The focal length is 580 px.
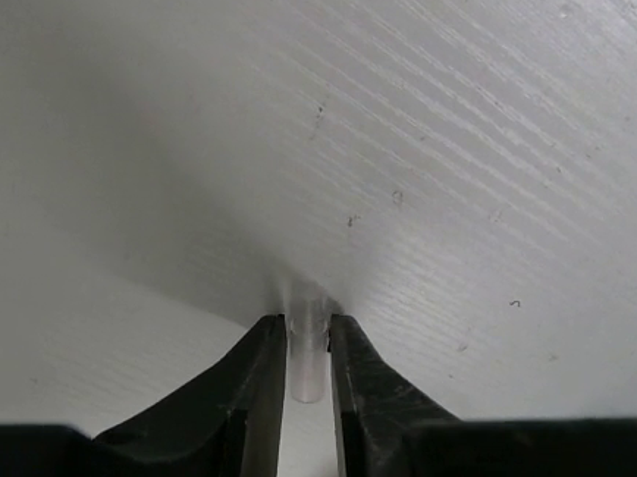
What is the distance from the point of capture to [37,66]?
0.117 m

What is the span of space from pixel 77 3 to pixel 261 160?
46mm

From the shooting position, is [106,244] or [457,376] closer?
[106,244]

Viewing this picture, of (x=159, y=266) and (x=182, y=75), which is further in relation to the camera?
(x=159, y=266)

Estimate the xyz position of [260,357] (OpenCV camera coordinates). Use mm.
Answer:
(-11, 22, 108)

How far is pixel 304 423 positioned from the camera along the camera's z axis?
6.63 inches

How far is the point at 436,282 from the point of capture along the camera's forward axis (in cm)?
14.5

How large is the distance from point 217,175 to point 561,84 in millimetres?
76

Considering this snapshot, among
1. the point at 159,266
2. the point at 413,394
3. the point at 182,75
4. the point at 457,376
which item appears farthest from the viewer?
the point at 457,376

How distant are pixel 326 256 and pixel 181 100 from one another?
4.9cm

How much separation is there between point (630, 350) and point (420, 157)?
0.087 metres

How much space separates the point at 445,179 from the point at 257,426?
0.071m

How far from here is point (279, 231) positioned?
136 millimetres

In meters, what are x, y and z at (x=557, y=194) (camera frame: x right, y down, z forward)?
(0.056, -0.010, 0.134)

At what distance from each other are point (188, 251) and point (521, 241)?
81mm

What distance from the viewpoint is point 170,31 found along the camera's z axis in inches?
4.49

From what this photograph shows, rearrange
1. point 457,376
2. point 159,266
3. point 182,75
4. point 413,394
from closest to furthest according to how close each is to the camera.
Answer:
point 413,394 < point 182,75 < point 159,266 < point 457,376

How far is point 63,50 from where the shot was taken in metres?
0.115

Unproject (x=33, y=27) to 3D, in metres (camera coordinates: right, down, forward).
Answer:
(-0.055, -0.041, 0.113)

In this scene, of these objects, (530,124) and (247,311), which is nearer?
(530,124)

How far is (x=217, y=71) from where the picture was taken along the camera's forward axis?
4.64 inches

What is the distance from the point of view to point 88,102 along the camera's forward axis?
0.394ft

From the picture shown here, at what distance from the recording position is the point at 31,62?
11.6 cm
